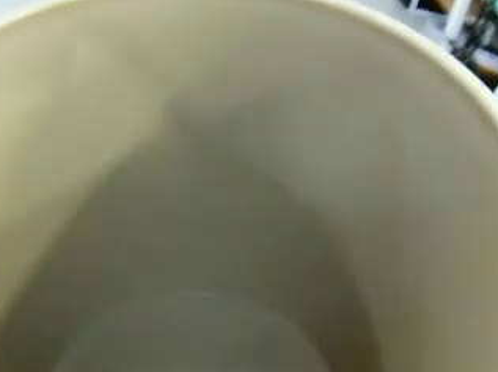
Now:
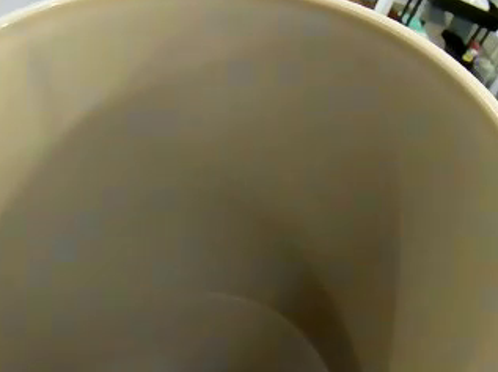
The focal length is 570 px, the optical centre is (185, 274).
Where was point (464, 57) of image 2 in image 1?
out of view
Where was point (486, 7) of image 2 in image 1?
out of view
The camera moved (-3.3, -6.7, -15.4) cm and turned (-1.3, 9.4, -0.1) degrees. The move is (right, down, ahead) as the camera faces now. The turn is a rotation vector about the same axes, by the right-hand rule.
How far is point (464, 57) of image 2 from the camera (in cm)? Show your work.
Match in image 1: out of view, so can't triangulate
Depth by eye ≈ 223.5 cm
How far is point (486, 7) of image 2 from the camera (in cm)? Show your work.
Match in image 1: out of view, so can't triangulate
Depth by eye ≈ 201.7 cm
